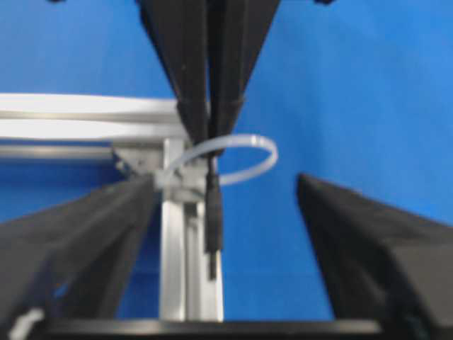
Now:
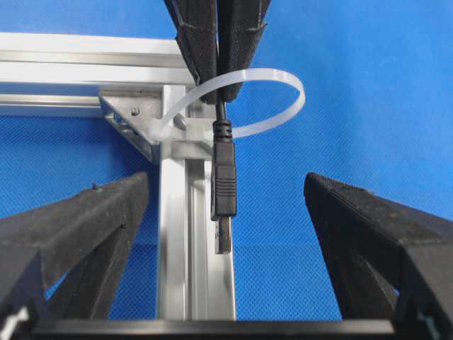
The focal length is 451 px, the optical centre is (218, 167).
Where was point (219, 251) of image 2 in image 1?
[210, 279]
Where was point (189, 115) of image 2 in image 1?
[185, 166]
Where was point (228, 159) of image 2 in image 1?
[217, 204]
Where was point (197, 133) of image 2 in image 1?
[192, 181]
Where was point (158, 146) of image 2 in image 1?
[160, 192]
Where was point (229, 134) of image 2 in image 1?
[218, 183]
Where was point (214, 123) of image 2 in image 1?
[205, 175]
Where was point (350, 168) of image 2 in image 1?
hidden
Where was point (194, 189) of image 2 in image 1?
[190, 226]
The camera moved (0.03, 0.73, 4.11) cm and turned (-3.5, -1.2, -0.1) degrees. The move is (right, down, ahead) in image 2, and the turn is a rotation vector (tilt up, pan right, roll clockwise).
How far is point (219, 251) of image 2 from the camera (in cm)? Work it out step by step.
Same point in image 1: (210, 279)
Lens distortion: small
Corrected for the turn = (210, 279) rotated by (3.5, 1.2, 0.1) degrees = (219, 250)
Disparity in y = 250 - 251 = -1 px, too small to triangulate
Depth ≈ 16.4 cm
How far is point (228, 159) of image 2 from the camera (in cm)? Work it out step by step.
Same point in image 1: (217, 204)
Lens distortion: small
Corrected for the turn = (217, 204) rotated by (3.5, 1.2, 0.1) degrees = (226, 176)
Disparity in y = 176 - 159 = 17 px
Pixels from centre = 176 - 167 = 9 px
Depth = (focal length × move down - pixels from centre × move ahead) / disparity = (451 × 0.73 - 9 × 4.11) / 17 = (329.23 - 36.99) / 17 = 292.24 / 17 = 17.2 cm
